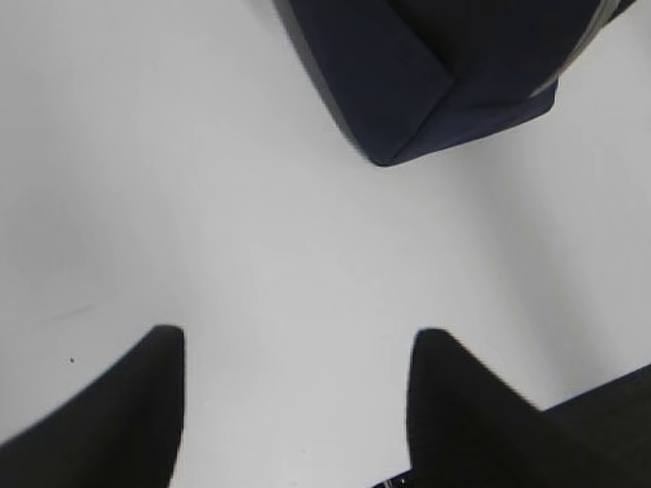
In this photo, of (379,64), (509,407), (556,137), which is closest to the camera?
(509,407)

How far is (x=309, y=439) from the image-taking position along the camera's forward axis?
1.281 ft

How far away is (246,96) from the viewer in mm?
441

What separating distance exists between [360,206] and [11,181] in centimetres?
22.8

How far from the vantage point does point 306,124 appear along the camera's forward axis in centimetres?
44.2

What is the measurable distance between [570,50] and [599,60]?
189 millimetres

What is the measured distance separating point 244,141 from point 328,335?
0.142m

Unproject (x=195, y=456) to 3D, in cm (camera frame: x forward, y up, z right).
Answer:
(37.8, -12.4, -7.6)

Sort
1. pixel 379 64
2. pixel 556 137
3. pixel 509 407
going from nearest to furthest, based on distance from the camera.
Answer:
pixel 509 407 → pixel 379 64 → pixel 556 137

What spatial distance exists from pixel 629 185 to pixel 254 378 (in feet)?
0.960

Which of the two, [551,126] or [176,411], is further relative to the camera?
[551,126]

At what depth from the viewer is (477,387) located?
0.097 m

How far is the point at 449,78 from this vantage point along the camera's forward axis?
335 mm

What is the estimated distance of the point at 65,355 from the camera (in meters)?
0.381

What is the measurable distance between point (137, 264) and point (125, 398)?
328mm

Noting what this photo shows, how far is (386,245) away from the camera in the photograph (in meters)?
0.428

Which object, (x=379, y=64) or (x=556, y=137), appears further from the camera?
(x=556, y=137)

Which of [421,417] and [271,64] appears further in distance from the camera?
[271,64]

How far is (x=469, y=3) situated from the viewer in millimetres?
296

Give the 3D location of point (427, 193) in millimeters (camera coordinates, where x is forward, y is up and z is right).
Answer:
(442, 35, 70)

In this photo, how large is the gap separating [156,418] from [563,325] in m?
0.380

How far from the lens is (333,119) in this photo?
0.447 metres

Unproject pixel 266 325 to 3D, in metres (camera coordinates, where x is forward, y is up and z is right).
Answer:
(0.403, -0.052, -0.037)
